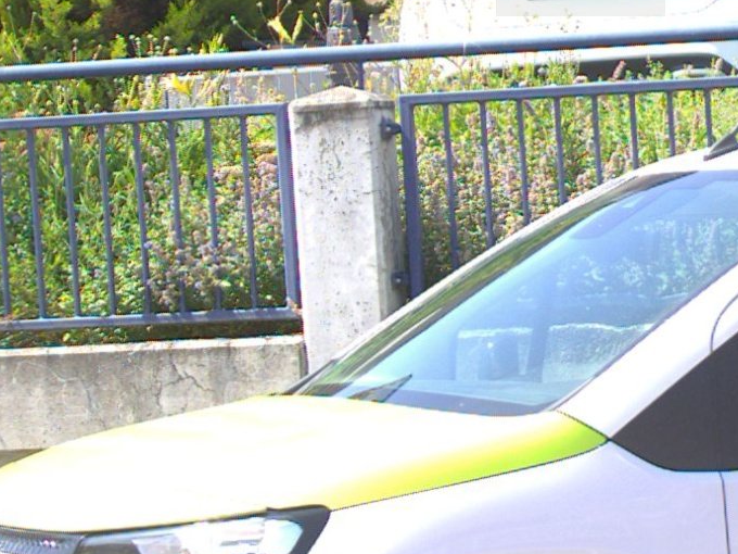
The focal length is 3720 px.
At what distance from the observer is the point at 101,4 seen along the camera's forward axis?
28732 mm

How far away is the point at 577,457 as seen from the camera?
23.0ft

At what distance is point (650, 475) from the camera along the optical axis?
7.04m

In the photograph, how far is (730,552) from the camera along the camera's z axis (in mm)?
7042

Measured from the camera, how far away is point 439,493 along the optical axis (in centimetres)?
692

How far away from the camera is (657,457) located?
6998 millimetres

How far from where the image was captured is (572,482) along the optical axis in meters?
6.98
